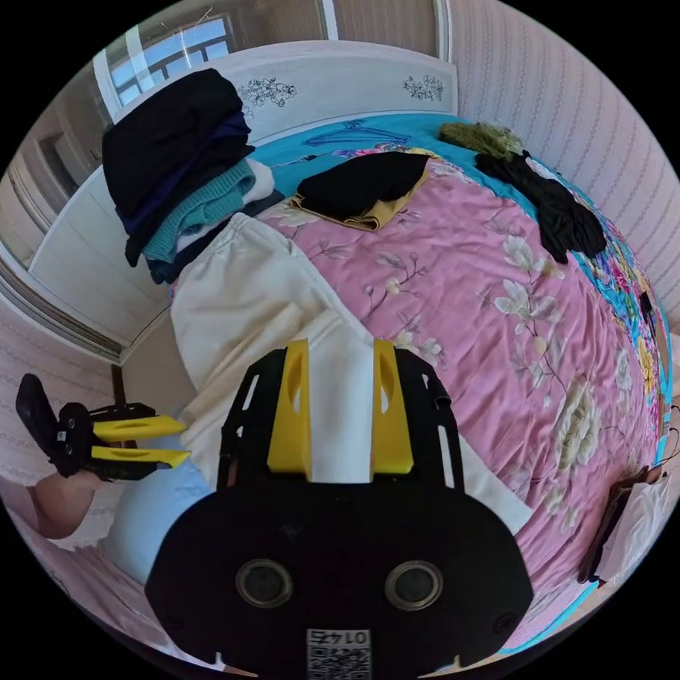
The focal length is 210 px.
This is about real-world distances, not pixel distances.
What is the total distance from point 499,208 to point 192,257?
1013 mm

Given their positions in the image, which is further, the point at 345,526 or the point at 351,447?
the point at 351,447

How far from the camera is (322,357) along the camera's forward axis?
333 mm

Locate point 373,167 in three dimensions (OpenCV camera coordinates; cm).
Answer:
(10.7, -55.6, 53.4)

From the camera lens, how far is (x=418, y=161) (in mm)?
524

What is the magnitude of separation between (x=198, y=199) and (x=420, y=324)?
1.966ft

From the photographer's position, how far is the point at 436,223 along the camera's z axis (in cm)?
48.8

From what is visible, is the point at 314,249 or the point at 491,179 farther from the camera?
the point at 491,179

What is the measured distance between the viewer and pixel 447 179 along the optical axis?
0.57m

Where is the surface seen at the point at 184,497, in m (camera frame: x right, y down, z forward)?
(-0.328, 0.330, 0.283)

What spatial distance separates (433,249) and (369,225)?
0.590ft

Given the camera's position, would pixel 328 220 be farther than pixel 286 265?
Yes

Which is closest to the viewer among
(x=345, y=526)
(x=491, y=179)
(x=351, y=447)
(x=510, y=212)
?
(x=345, y=526)

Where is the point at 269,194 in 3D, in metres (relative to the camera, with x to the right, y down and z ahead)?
(-0.235, -0.485, 0.576)

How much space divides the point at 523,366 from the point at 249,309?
57.0cm

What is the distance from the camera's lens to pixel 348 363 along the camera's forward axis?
0.33 metres

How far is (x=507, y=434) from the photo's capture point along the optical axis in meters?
0.30

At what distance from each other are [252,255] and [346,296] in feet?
0.69

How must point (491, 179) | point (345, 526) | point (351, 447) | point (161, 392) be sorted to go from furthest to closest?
point (161, 392), point (491, 179), point (351, 447), point (345, 526)

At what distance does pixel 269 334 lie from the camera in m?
0.33

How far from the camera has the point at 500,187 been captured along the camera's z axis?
58.3cm

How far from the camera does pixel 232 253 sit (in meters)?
0.40

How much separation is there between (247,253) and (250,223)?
0.10m
